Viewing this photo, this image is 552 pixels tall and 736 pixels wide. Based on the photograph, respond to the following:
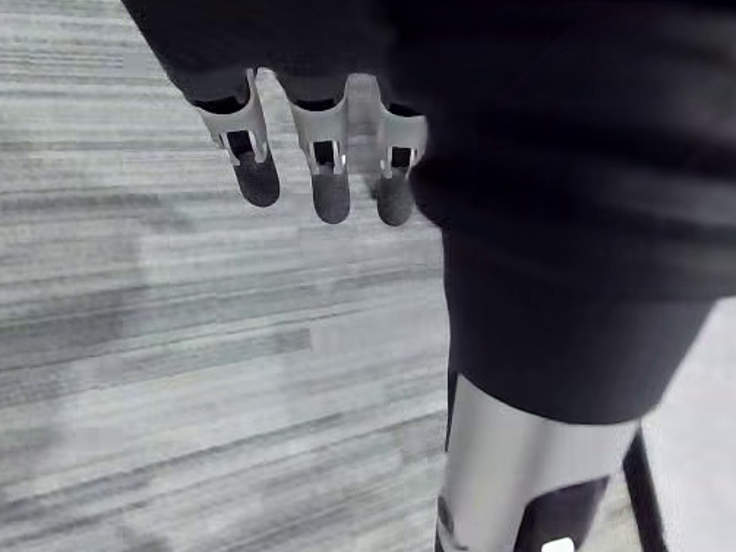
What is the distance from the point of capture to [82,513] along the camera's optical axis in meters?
0.514

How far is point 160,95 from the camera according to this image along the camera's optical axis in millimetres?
625

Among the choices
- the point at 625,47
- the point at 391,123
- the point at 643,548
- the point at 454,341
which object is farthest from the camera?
the point at 643,548

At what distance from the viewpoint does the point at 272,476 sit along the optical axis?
591 millimetres

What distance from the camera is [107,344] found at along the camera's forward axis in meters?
0.551

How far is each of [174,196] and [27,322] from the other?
213 millimetres

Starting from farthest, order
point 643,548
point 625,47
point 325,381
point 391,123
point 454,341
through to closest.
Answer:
point 643,548
point 325,381
point 391,123
point 454,341
point 625,47

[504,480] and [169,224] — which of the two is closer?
[504,480]

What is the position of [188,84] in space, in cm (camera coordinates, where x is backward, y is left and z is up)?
(-10.8, 4.2, 4.5)

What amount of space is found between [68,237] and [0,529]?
31.3 cm

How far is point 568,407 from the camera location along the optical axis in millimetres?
58

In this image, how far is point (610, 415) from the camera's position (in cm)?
6.0

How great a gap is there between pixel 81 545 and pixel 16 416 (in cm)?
15.5

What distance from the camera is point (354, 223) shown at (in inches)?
27.57

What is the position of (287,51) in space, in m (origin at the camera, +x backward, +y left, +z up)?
(-0.083, 0.015, 0.041)

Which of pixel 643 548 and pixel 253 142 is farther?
pixel 643 548

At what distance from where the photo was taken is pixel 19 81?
0.567 m

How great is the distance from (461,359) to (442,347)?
676 millimetres

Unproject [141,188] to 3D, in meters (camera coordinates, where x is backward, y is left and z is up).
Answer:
(-0.596, 0.286, 0.111)

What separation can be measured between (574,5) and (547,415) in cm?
5.0

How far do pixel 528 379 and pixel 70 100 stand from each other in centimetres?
69.2

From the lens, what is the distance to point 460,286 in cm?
6.0

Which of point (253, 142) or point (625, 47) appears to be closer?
point (625, 47)
